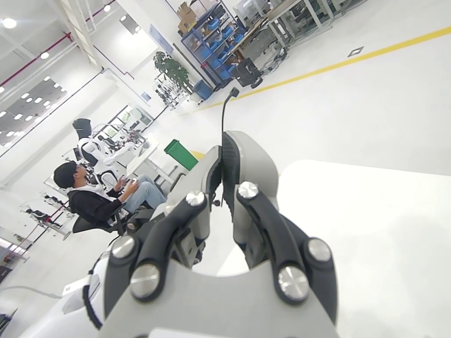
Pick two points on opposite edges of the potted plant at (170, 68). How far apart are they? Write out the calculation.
True size ≈ 118.2 cm
Endpoints: (154, 55), (189, 84)
Size in the image = √((189 - 154)² + (84 - 55)²) = 45 px
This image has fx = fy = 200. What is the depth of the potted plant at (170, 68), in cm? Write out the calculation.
Distance = focal length × true size / size in the image = 200 × 118.2 / 45 = 525.3 cm
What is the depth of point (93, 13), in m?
5.500
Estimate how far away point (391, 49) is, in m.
1.678
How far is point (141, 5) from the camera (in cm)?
394.8
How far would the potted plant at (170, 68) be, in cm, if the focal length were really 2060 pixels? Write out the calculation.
Distance = focal length × true size / size in the image = 2060 × 118.2 / 45 = 5410.9 cm
